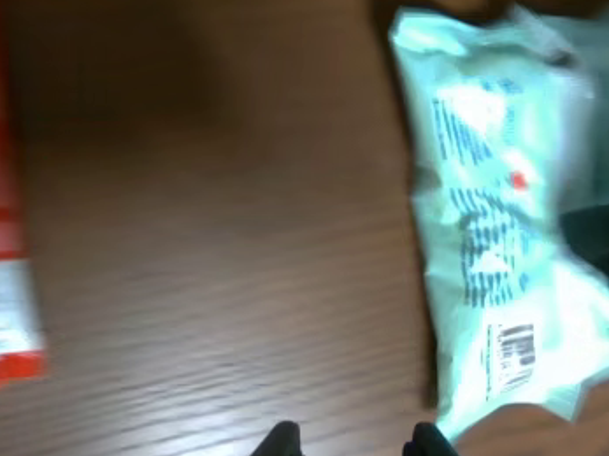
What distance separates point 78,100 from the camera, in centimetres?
15.0 centimetres.
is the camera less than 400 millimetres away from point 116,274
Yes.
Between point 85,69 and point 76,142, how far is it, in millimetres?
19 millimetres.
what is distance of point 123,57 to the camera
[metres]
0.152 metres.
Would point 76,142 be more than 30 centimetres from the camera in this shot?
No.
